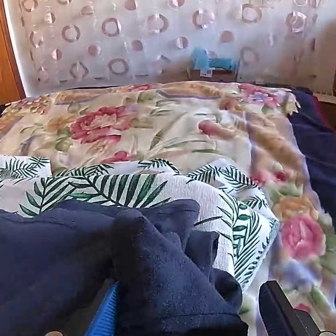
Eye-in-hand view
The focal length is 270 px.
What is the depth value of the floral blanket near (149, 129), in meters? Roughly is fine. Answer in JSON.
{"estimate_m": 0.92}
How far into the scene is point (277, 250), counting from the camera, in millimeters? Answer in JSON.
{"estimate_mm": 516}
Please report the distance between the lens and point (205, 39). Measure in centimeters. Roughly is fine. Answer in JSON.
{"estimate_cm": 166}
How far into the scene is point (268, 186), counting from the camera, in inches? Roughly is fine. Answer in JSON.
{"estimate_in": 26}
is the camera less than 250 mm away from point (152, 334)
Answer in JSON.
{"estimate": true}
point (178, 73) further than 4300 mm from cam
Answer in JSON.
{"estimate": false}
